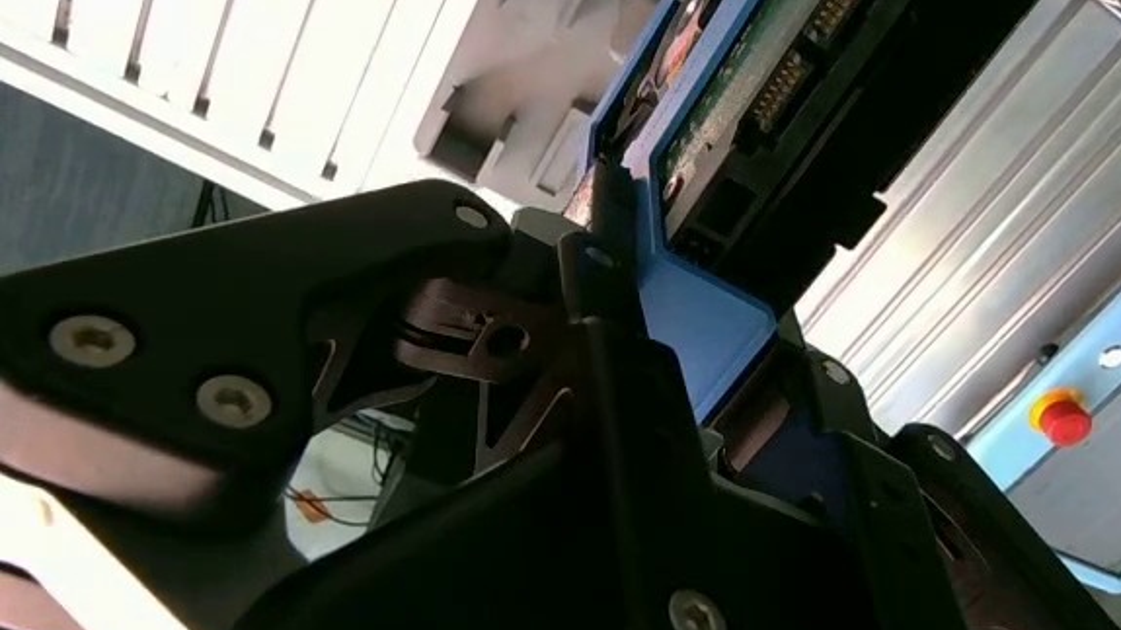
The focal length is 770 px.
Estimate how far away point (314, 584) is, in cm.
6.1
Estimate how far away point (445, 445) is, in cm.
125.1
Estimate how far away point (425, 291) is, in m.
0.10
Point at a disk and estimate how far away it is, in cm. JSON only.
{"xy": [782, 38], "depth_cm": 12.3}
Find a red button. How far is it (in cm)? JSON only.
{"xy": [1061, 416], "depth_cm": 48.8}
